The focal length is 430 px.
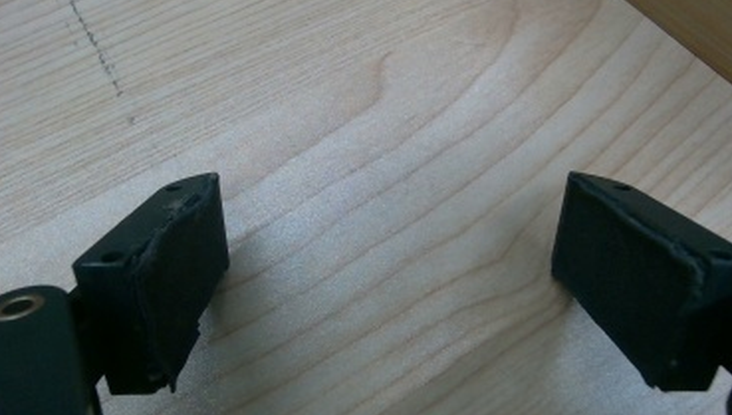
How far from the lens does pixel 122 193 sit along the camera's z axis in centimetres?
10.6

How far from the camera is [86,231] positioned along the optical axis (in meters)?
0.10

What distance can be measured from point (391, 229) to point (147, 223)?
0.179 feet

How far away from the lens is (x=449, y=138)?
0.12m

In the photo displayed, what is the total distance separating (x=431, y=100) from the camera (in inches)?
4.74

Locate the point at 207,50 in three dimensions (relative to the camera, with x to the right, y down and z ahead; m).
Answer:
(-0.047, -0.046, 0.126)

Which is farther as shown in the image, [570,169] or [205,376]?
[570,169]

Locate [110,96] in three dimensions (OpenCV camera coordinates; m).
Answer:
(-0.072, -0.031, 0.118)

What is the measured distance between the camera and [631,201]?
0.07 meters

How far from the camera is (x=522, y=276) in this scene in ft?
0.33

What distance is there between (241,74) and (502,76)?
7.5 centimetres

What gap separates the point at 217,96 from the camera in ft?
0.39

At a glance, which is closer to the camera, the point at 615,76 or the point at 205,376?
the point at 205,376

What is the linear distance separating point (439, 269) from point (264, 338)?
0.04m

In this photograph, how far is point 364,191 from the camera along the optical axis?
0.11 meters

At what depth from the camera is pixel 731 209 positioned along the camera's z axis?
10.8 centimetres

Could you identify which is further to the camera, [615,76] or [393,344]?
[615,76]

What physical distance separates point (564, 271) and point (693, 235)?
3.5 centimetres

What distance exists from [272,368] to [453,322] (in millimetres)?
40

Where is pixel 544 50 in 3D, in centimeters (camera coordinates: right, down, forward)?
(5.3, -4.7, 12.9)
